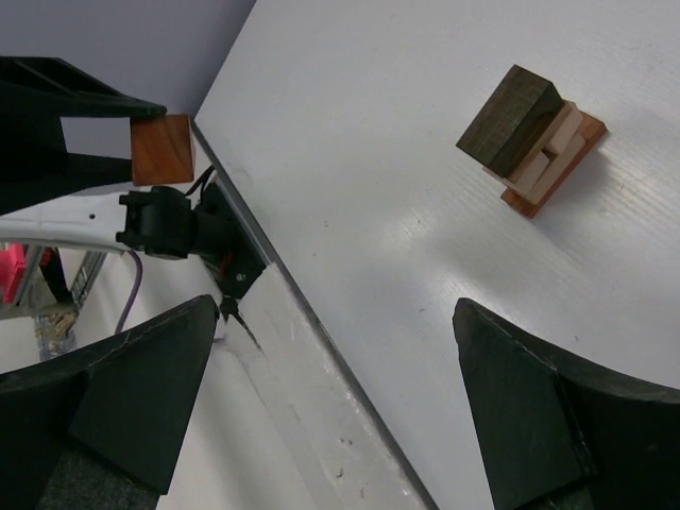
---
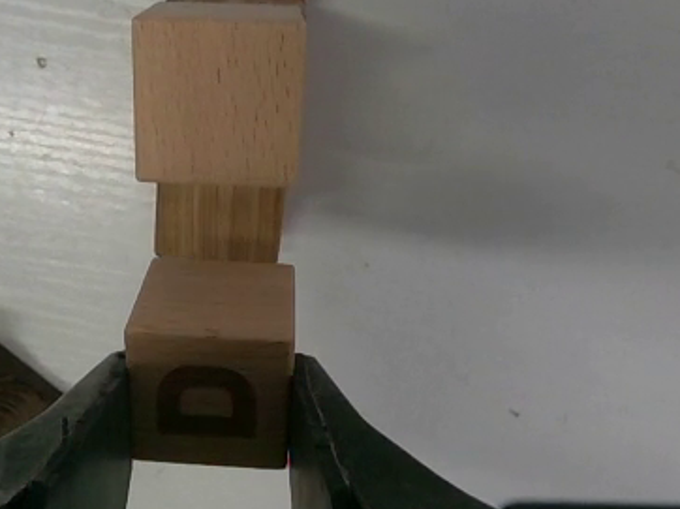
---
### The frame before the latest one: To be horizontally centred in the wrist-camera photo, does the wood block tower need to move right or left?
left

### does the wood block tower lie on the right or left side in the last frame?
left

